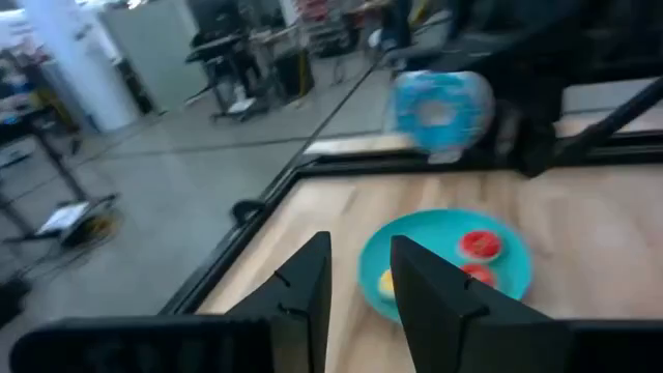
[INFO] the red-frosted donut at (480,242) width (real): 1.8 inches.
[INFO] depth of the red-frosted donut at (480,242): 16.3 inches.
